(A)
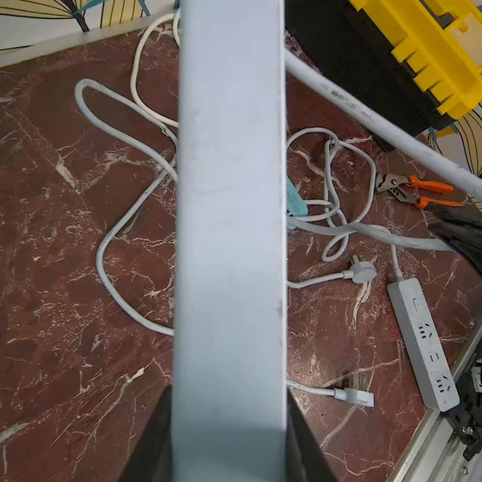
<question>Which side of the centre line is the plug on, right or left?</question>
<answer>Right</answer>
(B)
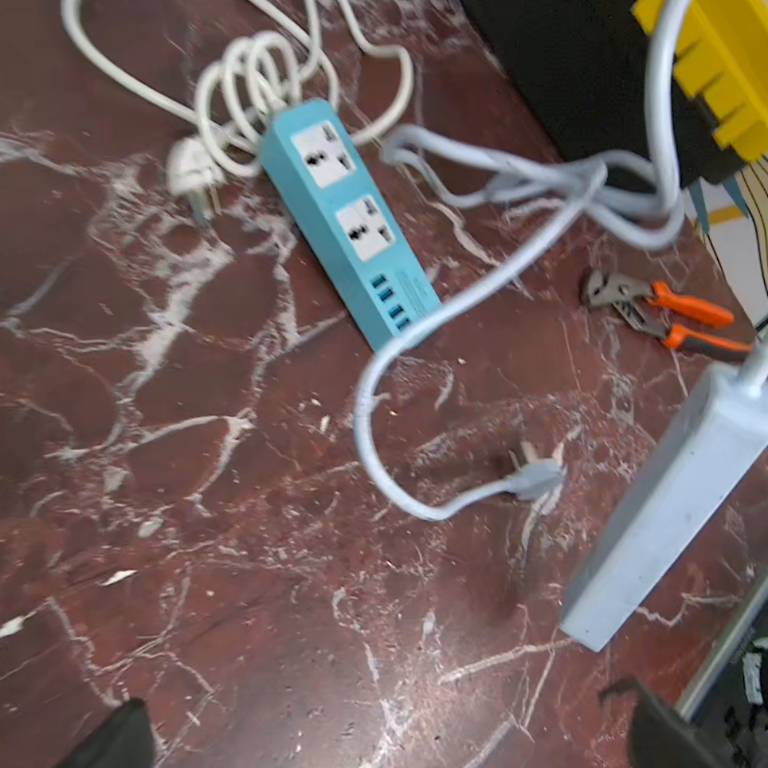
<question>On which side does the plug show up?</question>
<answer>Left</answer>
